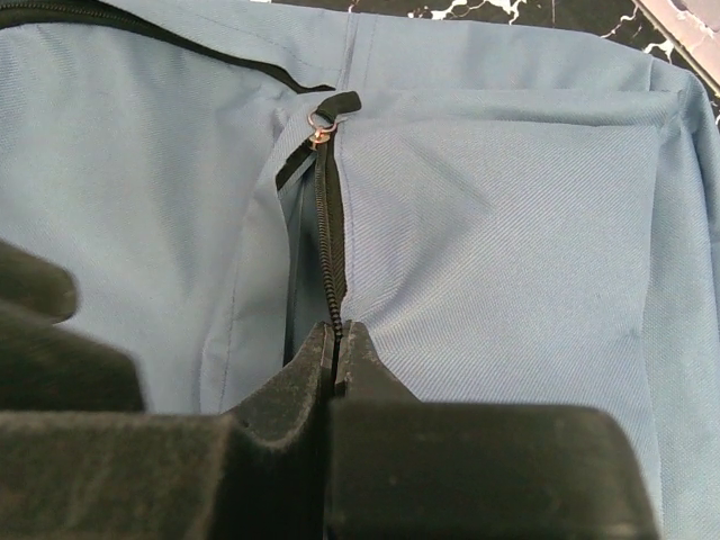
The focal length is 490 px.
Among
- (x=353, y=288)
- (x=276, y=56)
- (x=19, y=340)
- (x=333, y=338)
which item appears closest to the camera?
(x=19, y=340)

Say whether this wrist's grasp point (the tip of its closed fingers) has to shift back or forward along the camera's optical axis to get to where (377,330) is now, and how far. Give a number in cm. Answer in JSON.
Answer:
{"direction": "forward", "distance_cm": 3.8}

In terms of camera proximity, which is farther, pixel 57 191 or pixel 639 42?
pixel 639 42

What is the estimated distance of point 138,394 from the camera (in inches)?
3.05

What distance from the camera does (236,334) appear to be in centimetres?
21.2

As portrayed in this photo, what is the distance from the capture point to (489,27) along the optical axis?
0.935 ft

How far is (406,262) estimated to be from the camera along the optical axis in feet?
0.655

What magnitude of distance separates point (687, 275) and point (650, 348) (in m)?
0.040

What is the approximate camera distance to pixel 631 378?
203 mm

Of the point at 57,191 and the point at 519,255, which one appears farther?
the point at 57,191

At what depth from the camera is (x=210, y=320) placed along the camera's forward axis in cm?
24.1

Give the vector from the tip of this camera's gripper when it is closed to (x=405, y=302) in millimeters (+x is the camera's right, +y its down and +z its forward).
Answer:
(24, -6, 45)

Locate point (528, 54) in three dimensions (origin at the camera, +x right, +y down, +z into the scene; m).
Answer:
(0.094, -0.121, 0.272)

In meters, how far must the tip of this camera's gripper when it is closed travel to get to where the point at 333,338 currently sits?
0.025

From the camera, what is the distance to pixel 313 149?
0.213 metres

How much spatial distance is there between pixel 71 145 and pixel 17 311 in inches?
8.01

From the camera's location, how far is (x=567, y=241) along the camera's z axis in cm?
21.3

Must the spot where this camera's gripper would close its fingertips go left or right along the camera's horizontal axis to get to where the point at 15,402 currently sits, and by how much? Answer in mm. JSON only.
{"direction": "left", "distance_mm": 40}

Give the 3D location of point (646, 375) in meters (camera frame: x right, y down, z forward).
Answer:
(0.123, 0.045, 0.206)

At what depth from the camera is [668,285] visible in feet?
0.738

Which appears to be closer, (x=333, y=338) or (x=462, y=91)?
(x=333, y=338)

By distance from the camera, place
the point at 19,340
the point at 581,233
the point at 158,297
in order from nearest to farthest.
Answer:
1. the point at 19,340
2. the point at 581,233
3. the point at 158,297

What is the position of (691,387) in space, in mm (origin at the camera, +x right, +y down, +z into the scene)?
(147, 52, 213)

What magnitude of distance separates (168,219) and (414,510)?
246 mm

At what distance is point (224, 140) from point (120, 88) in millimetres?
55

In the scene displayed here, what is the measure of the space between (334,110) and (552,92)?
11.4 cm
